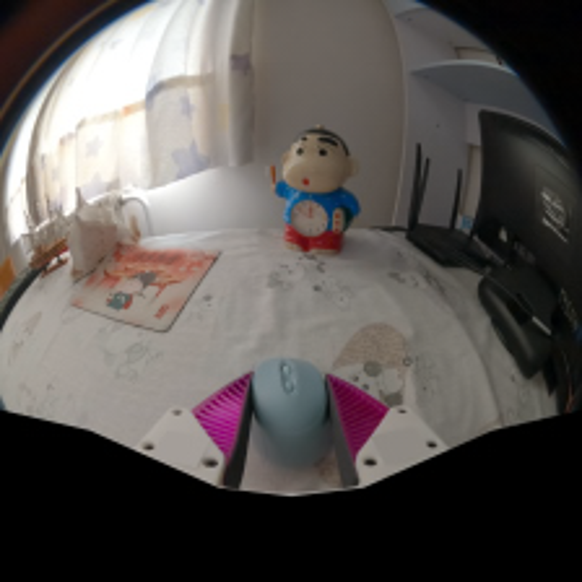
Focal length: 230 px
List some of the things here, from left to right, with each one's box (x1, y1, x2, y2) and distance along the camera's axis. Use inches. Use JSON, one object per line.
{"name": "orange mouse pad", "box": [70, 244, 221, 330], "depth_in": 12.1}
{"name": "cartoon figure clock", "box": [270, 125, 361, 255], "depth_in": 13.7}

